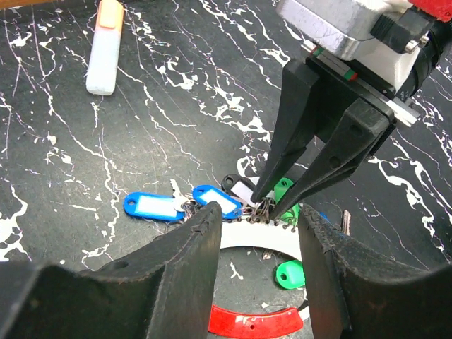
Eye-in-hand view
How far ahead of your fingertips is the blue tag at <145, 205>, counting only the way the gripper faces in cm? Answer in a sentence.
Looking down the gripper's axis, the fingertips are behind the blue tag at <145, 205> by 5.3 cm.
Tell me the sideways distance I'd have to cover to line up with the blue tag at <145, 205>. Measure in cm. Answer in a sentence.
The lateral shift required before the jaws line up with the blue tag at <145, 205> is 9.2 cm to the left.
